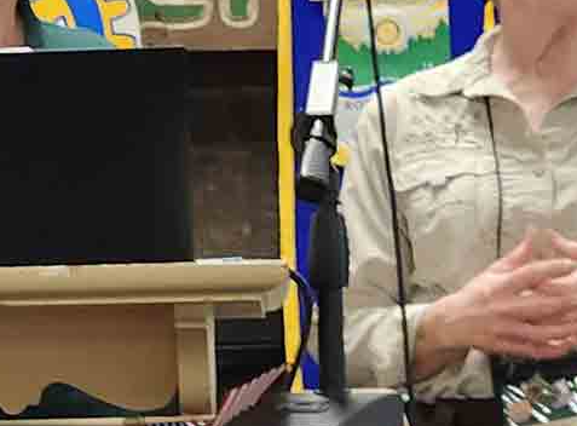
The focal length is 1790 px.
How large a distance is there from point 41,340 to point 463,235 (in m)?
0.73

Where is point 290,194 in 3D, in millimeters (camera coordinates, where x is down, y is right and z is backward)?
(-34, 4, -3257)

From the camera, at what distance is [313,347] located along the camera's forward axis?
2.12m

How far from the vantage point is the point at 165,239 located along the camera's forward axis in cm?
148

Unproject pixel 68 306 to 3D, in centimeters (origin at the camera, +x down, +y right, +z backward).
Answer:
(8, -19, -150)

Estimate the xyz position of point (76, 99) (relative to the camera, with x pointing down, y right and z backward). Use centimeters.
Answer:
(-9, -18, -149)

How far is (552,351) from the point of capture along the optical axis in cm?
202

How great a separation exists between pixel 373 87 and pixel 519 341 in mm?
1333

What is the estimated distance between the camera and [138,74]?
4.88 feet

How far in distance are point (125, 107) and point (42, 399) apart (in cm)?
43

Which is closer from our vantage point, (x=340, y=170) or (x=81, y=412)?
(x=81, y=412)

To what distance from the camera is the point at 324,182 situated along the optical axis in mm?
1512

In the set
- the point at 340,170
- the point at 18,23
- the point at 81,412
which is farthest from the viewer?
the point at 340,170

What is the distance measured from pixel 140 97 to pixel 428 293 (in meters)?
0.73

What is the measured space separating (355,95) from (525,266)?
53.6 inches

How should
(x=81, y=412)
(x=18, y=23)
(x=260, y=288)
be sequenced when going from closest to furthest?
(x=260, y=288)
(x=81, y=412)
(x=18, y=23)

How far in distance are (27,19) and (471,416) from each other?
2.33 feet

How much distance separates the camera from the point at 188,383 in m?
1.51

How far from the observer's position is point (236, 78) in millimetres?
3786

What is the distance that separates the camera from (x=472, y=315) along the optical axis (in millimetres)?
1991

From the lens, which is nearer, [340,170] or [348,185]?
[348,185]

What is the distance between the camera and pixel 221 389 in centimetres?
338

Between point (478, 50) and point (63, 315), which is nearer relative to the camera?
point (63, 315)
